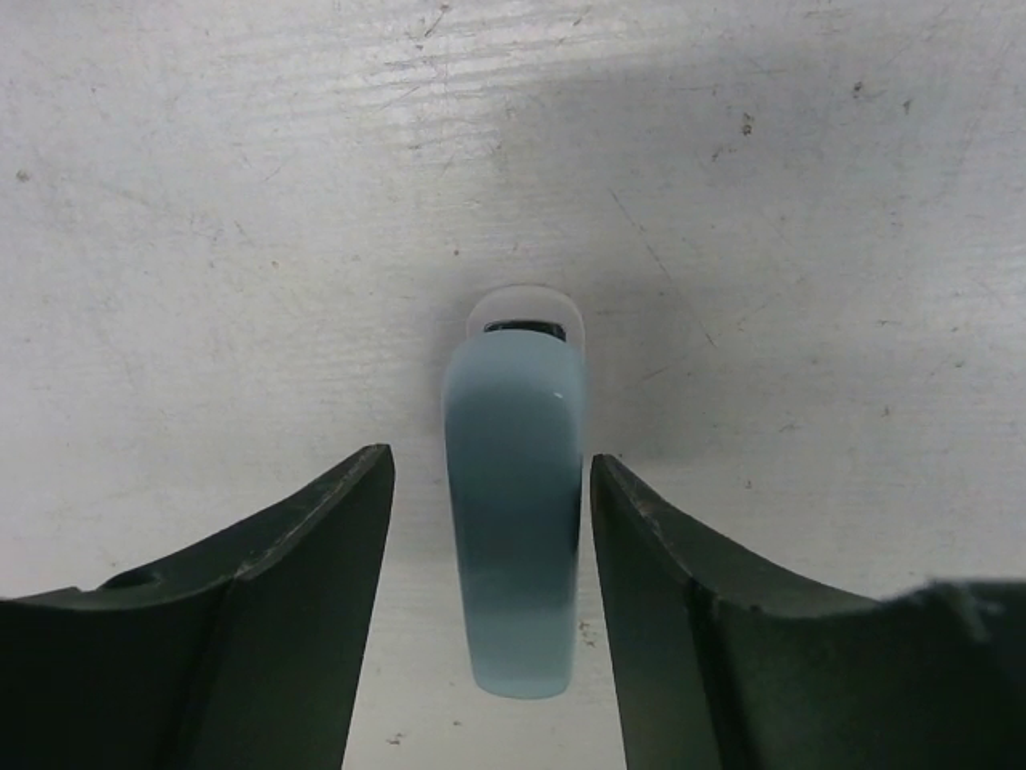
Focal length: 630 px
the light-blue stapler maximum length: 106 millimetres
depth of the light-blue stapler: 131 millimetres
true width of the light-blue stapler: 27 millimetres
